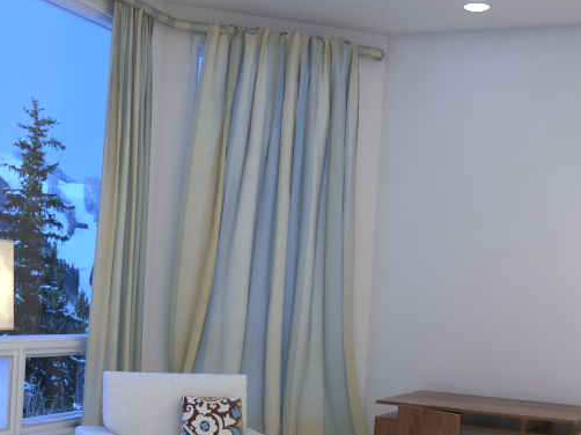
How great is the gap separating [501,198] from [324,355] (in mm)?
1227

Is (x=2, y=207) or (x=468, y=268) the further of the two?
(x=468, y=268)

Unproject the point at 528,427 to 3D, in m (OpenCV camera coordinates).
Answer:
(1.06, 0.94, 4.53)

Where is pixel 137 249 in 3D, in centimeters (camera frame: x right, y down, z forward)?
(-73, 15, 488)

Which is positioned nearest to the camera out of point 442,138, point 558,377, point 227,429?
point 227,429

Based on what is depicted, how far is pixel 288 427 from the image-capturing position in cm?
523

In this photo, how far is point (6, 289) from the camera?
3.61 m

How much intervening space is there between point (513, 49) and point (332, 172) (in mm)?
1117

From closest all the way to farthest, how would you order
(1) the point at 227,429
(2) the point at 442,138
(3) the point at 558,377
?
(1) the point at 227,429 → (3) the point at 558,377 → (2) the point at 442,138

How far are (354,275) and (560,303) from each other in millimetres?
1092

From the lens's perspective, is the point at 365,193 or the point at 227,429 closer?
the point at 227,429

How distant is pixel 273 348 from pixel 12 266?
190 cm

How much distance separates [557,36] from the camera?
5324 millimetres

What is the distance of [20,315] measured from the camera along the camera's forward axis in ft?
14.3

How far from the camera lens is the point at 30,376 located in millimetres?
4330

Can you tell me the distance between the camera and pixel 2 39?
168 inches

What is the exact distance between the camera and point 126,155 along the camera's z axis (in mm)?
4780

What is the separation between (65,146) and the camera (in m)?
4.65

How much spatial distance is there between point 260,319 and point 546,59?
1.97 metres

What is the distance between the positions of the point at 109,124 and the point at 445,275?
6.35 ft

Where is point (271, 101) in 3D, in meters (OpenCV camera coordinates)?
(-0.10, -0.59, 5.34)

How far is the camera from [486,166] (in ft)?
17.7

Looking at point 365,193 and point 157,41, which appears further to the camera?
point 365,193
